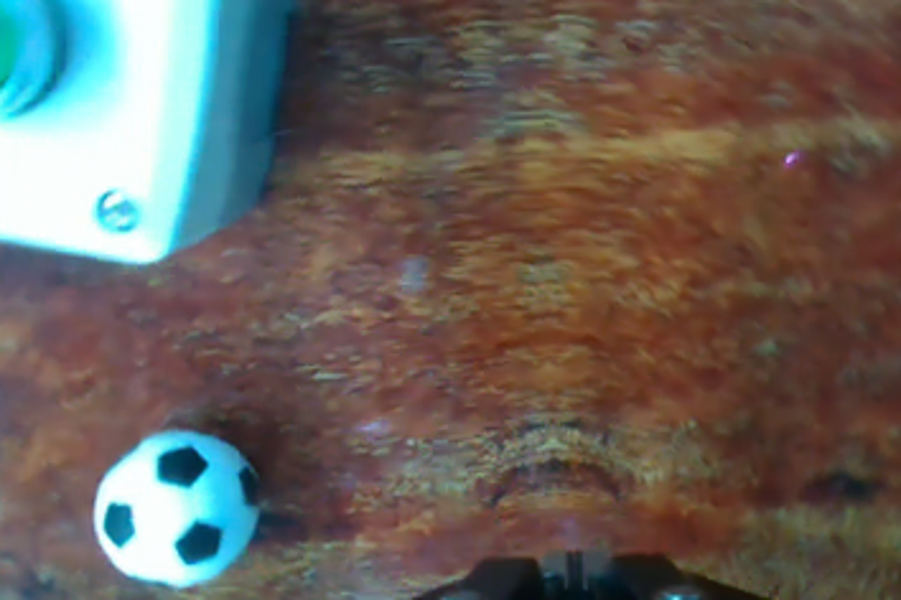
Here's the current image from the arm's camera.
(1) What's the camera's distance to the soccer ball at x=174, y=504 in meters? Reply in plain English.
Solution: Approximately 0.254 m.
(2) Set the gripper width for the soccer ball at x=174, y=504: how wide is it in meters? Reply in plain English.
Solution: It measures about 0.035 m.
